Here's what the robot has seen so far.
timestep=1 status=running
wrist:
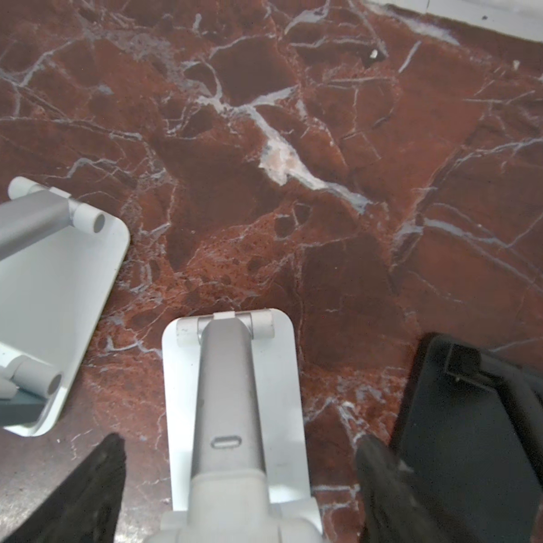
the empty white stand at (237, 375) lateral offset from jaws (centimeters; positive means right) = -0.1
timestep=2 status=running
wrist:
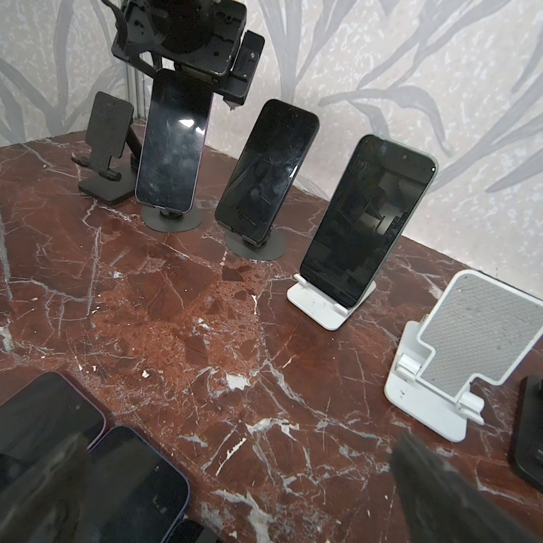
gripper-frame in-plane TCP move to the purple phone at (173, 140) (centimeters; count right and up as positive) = -8.0, 5.7
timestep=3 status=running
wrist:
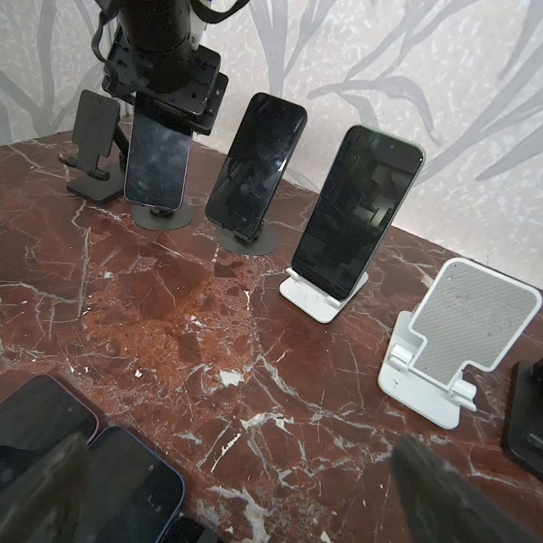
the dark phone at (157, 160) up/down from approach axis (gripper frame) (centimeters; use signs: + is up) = 3.8
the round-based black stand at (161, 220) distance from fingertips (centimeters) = 36.2
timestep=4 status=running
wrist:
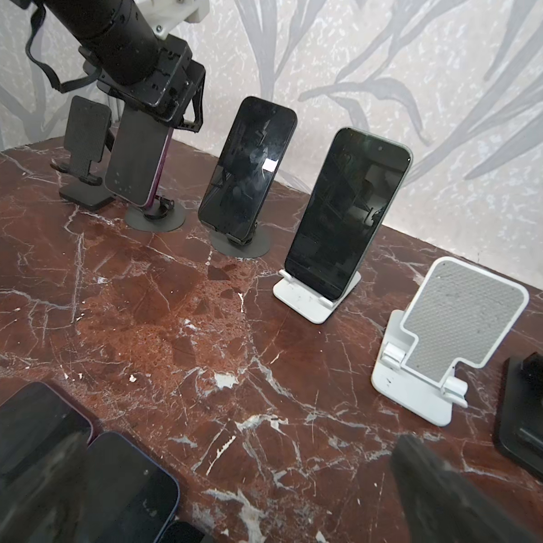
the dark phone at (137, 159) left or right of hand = left
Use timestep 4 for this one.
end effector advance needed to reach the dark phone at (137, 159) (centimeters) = 31.7
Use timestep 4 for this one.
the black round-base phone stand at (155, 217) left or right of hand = left
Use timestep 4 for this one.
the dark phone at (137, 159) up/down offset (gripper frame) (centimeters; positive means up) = 3.9
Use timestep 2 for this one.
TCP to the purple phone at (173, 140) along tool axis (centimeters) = 32.9
